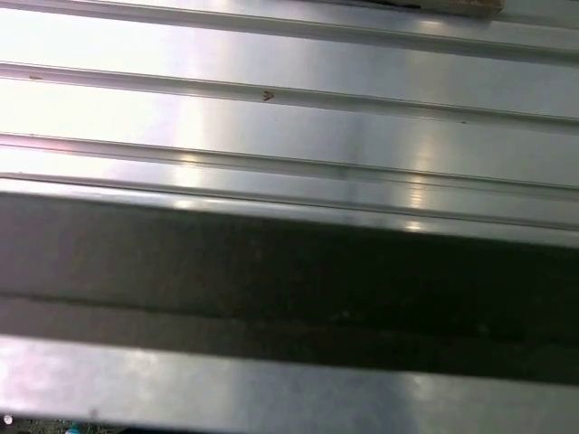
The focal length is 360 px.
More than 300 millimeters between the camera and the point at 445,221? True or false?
False.

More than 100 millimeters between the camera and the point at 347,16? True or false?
True.

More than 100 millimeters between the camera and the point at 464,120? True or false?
True.

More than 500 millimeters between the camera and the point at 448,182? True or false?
False.

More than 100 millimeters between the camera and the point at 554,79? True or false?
True.

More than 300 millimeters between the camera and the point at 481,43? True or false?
False.

